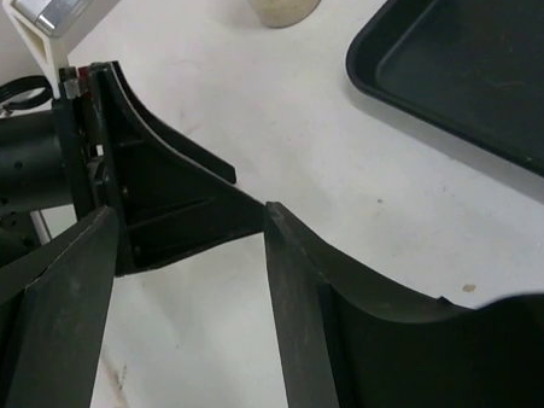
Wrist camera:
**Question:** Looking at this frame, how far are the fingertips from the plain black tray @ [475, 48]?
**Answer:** about 263 mm

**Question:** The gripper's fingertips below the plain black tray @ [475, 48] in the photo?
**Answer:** yes

